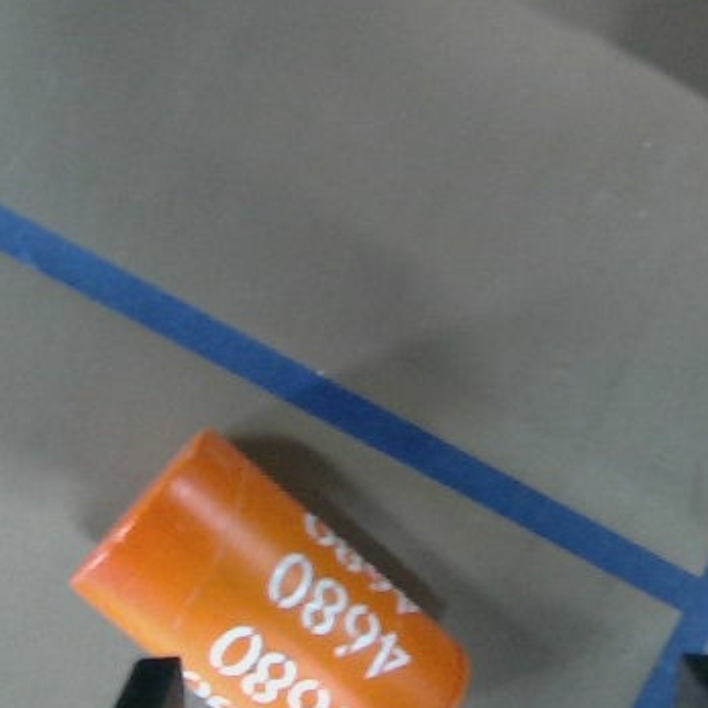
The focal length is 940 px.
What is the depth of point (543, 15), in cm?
23.4
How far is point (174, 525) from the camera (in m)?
0.192
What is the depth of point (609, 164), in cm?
23.7
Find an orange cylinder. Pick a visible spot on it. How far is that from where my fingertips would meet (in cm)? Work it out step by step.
Where the fingertips would meet: pixel (435, 679), depth: about 16.0 cm
Orange cylinder: pixel (300, 643), depth: about 19.4 cm
Forward = object depth - fingertip depth = 19.4 - 16.0 = 3.4 cm
Right of the fingertips: about -2.5 cm
Down from the fingertips: about 0.5 cm
Straight-line distance = sqrt(forward^2 + right^2 + down^2) = sqrt(3.4^2 + (-2.5)^2 + 0.5^2) = 4.2 cm
